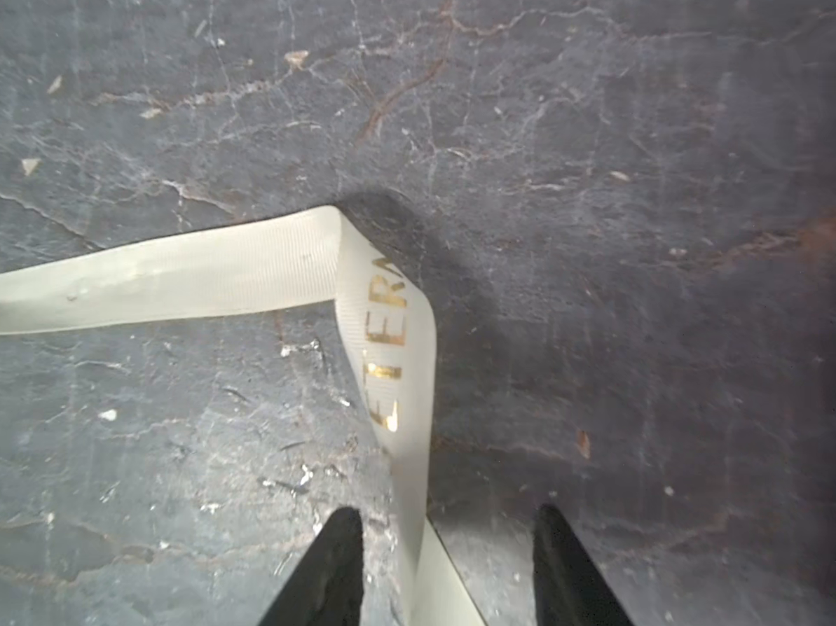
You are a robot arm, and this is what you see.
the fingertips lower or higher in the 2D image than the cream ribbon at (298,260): Lower
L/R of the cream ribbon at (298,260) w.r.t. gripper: Left
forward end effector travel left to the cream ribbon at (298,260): 6.1 centimeters
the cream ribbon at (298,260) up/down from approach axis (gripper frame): Up by 3.0 centimeters
